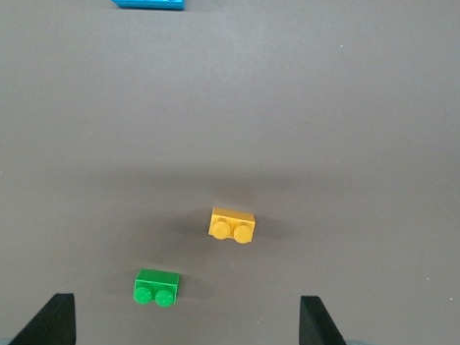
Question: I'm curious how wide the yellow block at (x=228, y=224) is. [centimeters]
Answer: 3.7 cm

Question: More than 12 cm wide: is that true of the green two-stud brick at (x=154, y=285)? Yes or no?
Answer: No

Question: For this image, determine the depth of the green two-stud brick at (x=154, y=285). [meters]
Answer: 0.556 m

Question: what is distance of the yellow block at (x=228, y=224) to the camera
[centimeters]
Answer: 53.7 cm

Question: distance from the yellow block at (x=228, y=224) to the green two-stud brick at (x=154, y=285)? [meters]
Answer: 0.143 m

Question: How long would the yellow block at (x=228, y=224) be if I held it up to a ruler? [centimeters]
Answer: 6.1 cm

